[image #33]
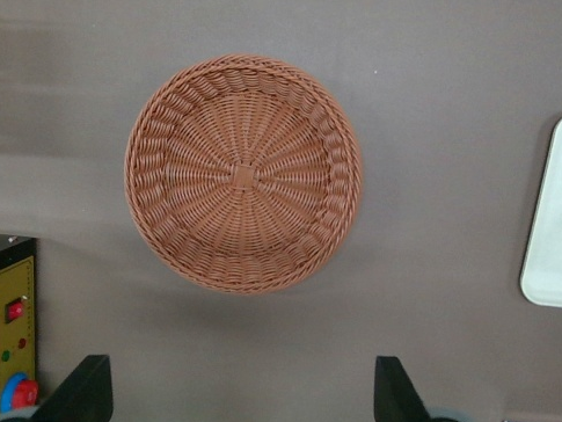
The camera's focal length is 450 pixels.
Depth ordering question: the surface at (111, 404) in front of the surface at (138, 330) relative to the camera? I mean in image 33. yes
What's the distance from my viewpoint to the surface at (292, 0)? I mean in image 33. 57.2 centimetres
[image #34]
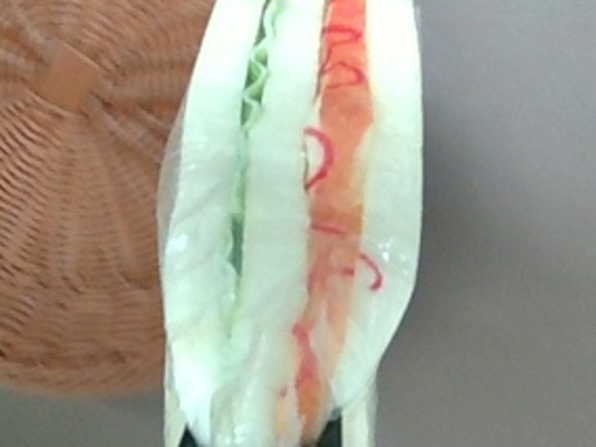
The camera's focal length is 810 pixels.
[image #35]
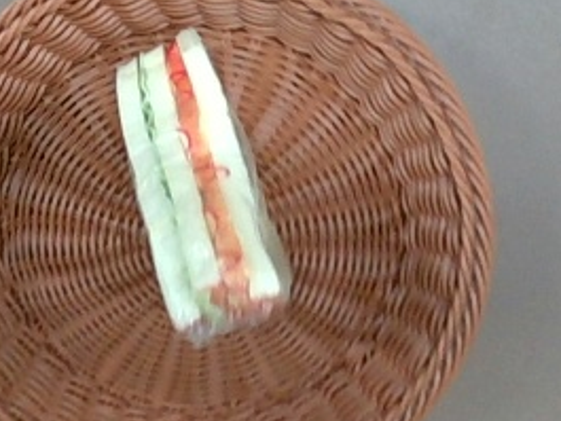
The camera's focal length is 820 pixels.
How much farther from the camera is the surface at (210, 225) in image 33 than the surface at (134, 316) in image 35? 15.2 centimetres
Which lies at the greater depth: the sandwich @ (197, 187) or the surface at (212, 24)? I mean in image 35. the surface at (212, 24)
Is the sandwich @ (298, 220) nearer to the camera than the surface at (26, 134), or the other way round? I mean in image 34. the sandwich @ (298, 220)
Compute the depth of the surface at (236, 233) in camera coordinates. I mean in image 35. 34.2 centimetres
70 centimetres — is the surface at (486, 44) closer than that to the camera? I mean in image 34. yes
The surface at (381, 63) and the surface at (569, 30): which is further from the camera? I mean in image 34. the surface at (569, 30)
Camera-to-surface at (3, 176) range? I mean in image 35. 43.7 centimetres
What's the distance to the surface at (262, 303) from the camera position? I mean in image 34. 14.8 centimetres
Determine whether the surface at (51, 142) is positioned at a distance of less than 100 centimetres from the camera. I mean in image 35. yes
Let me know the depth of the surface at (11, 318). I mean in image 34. 41.9 centimetres
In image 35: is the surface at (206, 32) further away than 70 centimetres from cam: no
